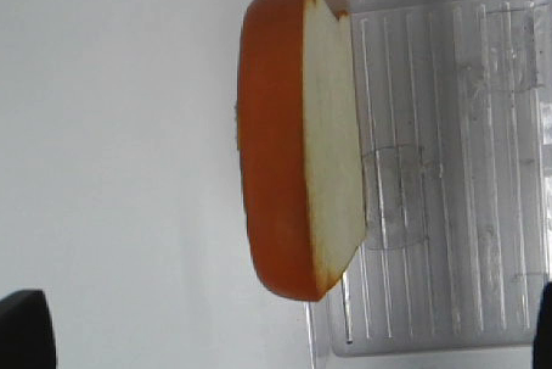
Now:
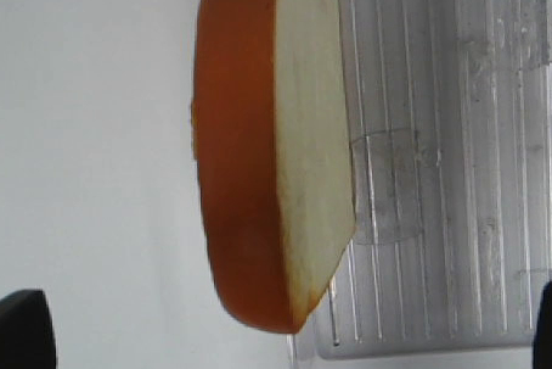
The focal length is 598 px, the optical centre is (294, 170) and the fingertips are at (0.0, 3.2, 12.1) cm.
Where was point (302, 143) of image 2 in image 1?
[323, 144]
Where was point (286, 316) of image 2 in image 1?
[310, 282]
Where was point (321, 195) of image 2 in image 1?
[338, 192]
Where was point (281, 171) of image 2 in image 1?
[307, 160]
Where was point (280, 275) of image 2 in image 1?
[306, 245]
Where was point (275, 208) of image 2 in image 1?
[303, 189]
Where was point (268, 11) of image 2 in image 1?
[297, 36]
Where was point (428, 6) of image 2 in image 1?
[430, 36]
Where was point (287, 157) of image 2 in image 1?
[312, 150]
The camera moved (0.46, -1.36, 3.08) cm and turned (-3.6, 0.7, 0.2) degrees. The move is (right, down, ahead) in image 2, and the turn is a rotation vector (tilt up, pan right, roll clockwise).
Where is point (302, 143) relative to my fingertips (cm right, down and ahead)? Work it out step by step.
In image 1: (323, 144)
Lens distortion: small
Without the rotation = (323, 144) rotated by (3.6, -0.7, -0.2) degrees = (316, 106)
Parallax in y = 106 - 143 = -37 px
Pixels from centre = 106 - 170 = -64 px
Depth = (focal length * move down - pixels from centre * move ahead) / parallax = (598 * (-1.36) - (-64) * 3.08) / (-37) = (-813.28 - (-197.12)) / (-37) = -616.16 / (-37) = 16.7 cm
Right of the camera = (x - centre x) * depth / focal length = (302 - 294) * 16.7 / 598 = 0.2 cm
Down from the camera = (y - centre y) * depth / focal length = (143 - 170) * 16.7 / 598 = -0.8 cm
Offset = (right, down, depth) - fingertips = (0.2, -0.8, 16.7) - (0.0, 3.2, 12.1) = (0.2, -4.0, 4.6) cm
Would the fingertips close on that exact spot? no
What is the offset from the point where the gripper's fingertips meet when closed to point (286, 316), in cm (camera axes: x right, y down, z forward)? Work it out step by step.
In image 1: (310, 282)
Lens distortion: small
Without the rotation = (310, 282) rotated by (3.6, -0.7, -0.2) degrees = (303, 243)
Parallax in y = 243 - 316 = -73 px
Pixels from centre = 243 - 170 = 73 px
Depth = (focal length * move down - pixels from centre * move ahead) / parallax = (598 * (-1.36) - 73 * 3.08) / (-73) = (-813.28 - 224.84) / (-73) = -1038.12 / (-73) = 14.2 cm
Right of the camera = (x - centre x) * depth / focal length = (286 - 294) * 14.2 / 598 = -0.2 cm
Down from the camera = (y - centre y) * depth / focal length = (316 - 170) * 14.2 / 598 = 3.5 cm
Offset = (right, down, depth) - fingertips = (-0.2, 3.5, 14.2) - (0.0, 3.2, 12.1) = (-0.2, 0.3, 2.1) cm
Would the fingertips close on that exact spot? no
